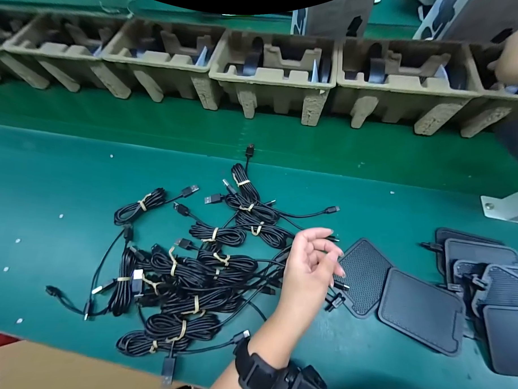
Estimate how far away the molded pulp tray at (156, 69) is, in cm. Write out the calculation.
Edge pixels: (101, 54), (216, 55)
Physical span ≈ 25.6 cm
Apparent span = sqrt((216 - 101)^2 + (55 - 54)^2) = 115 px
Focal length ≈ 220 px
Depth = focal length * physical span / apparent span = 220 * 25.6 / 115 = 49.0 cm
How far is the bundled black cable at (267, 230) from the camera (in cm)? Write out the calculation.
Edge pixels: (234, 218), (290, 243)
Physical span ≈ 10.0 cm
Apparent span = sqrt((290 - 234)^2 + (243 - 218)^2) = 61 px
Depth = focal length * physical span / apparent span = 220 * 10.0 / 61 = 36.1 cm
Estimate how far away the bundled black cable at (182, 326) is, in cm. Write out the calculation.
Edge pixels: (144, 327), (220, 327)
Physical span ≈ 10.1 cm
Apparent span = 220 - 144 = 76 px
Depth = focal length * physical span / apparent span = 220 * 10.1 / 76 = 29.2 cm
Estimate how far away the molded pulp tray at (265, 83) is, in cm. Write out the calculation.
Edge pixels: (208, 74), (336, 74)
Physical span ≈ 26.7 cm
Apparent span = 336 - 208 = 128 px
Depth = focal length * physical span / apparent span = 220 * 26.7 / 128 = 45.9 cm
